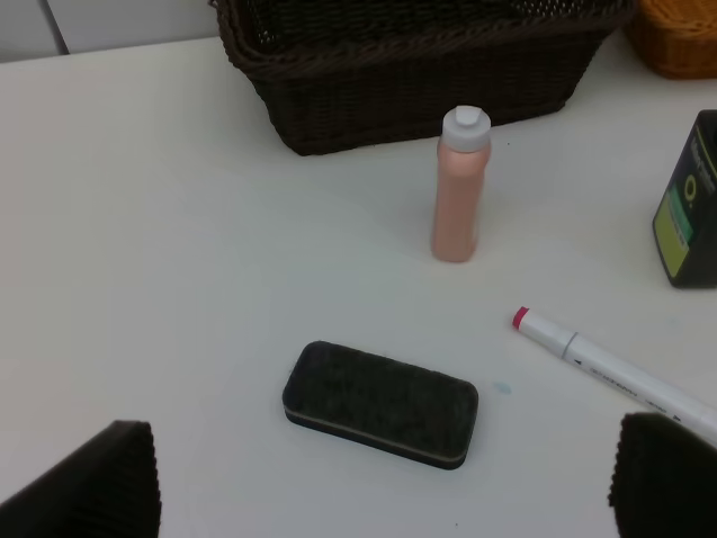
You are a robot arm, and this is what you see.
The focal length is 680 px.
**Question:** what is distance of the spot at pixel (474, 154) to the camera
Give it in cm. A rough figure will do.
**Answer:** ~42 centimeters.

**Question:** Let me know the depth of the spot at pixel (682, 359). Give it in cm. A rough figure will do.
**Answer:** ~44 centimeters.

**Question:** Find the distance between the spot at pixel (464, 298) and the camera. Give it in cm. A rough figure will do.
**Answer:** ~48 centimeters.

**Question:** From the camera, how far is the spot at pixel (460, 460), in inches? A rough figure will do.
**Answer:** ~16 inches.

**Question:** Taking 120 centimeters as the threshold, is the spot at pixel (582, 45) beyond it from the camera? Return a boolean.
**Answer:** False

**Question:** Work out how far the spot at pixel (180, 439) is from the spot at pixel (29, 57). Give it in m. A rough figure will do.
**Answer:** ~0.48 meters.

